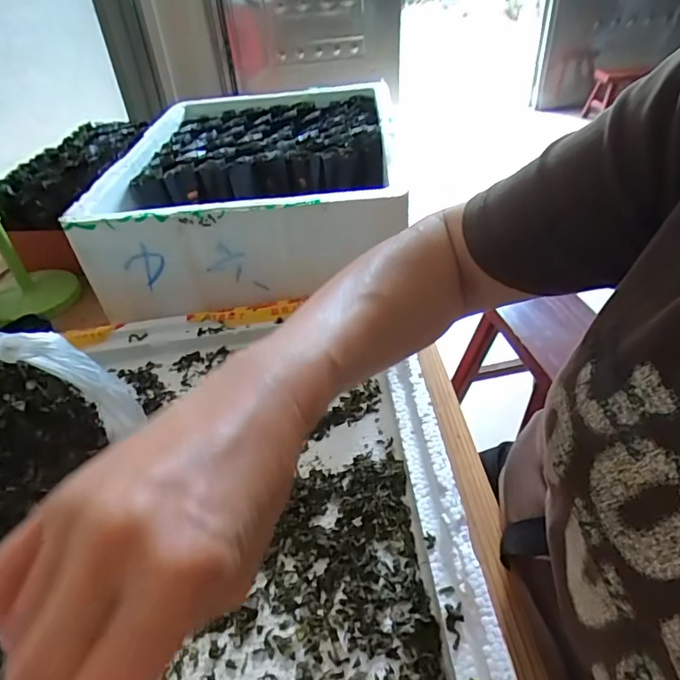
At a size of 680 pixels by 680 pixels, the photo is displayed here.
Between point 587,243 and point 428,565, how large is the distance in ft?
0.754

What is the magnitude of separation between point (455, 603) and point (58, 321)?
22.47 inches

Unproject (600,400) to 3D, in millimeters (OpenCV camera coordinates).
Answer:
(122, 29, 232)

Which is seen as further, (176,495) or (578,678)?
(578,678)

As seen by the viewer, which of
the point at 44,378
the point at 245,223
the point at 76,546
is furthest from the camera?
the point at 245,223

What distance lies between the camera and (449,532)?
33.2 cm

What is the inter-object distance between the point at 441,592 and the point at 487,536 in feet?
0.283

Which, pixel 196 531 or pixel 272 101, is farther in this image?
pixel 272 101

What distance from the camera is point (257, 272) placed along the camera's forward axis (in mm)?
547

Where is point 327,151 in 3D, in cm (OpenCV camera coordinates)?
(-1.6, -24.4, 64.1)

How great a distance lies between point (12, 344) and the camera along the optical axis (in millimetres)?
324

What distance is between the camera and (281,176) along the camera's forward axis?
650mm

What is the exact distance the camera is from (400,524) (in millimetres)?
365

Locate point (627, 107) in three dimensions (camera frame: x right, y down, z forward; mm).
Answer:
(140, -113, 241)

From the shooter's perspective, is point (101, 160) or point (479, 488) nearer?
point (479, 488)

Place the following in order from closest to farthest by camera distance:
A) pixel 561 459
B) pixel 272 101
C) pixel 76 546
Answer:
pixel 76 546
pixel 561 459
pixel 272 101

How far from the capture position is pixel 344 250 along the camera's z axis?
0.540m

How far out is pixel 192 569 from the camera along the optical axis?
14.0 centimetres

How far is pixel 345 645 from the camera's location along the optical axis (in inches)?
12.23

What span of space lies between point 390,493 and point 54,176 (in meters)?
0.655

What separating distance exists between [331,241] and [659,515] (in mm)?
393

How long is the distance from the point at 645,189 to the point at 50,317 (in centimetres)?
65.8

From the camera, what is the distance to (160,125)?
2.448ft
